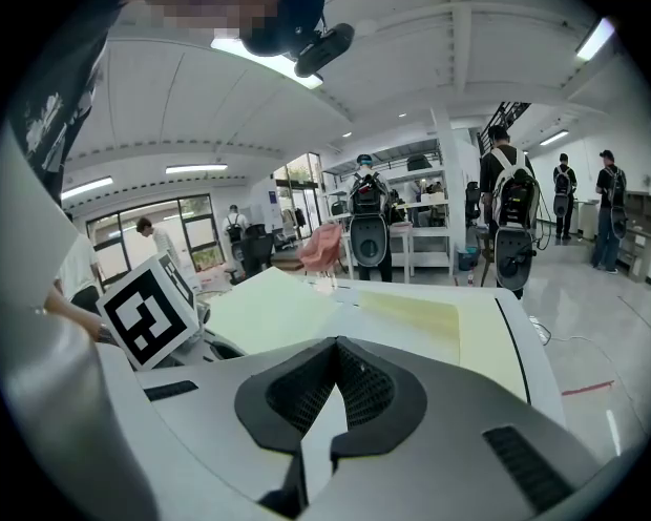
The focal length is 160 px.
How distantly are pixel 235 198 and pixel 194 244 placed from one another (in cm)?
184.7

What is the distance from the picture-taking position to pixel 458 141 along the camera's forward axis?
2909mm

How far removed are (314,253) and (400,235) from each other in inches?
62.92

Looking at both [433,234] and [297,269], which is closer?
[433,234]

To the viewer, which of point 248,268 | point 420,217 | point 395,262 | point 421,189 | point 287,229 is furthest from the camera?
point 287,229

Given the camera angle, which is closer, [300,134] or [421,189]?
[300,134]

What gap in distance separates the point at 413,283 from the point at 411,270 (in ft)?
0.866

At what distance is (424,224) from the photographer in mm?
3255

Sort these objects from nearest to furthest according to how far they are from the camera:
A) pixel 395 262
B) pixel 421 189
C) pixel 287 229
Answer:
pixel 395 262 < pixel 421 189 < pixel 287 229

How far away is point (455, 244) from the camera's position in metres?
1.920

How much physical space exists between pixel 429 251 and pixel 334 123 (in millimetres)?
3077

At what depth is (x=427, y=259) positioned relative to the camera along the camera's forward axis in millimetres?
2141

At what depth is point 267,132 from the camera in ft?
8.098

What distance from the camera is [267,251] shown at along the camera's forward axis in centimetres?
196.5

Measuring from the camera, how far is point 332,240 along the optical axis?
265.2cm

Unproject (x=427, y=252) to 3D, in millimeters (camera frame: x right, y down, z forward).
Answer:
(1743, -139, 2404)

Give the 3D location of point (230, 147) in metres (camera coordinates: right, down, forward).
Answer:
(-1.876, -2.193, 2.486)

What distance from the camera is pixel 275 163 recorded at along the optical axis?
12.144 ft

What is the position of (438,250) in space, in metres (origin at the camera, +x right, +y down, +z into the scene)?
(2.059, -0.189, 2.508)

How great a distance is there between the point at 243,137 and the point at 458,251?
162.76 inches

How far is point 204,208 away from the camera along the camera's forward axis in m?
3.974

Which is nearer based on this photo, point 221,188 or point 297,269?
point 297,269

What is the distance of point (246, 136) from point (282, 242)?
139.23 inches
